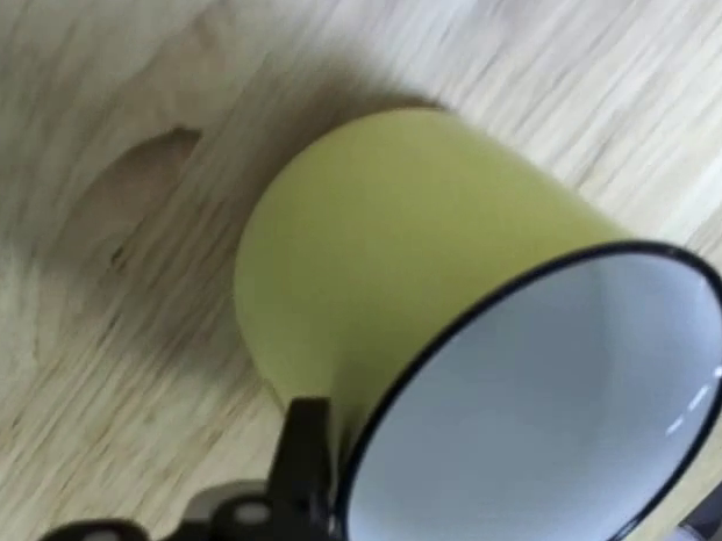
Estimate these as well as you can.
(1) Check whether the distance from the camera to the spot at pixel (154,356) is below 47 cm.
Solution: yes
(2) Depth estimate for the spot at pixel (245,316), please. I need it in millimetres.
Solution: 220 mm
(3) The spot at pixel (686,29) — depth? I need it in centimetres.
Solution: 23.8 cm
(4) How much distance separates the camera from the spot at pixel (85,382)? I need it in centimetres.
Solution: 23.3 cm
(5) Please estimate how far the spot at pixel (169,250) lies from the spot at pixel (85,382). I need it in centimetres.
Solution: 4.5 cm
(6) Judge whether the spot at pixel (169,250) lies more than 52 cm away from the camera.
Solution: no
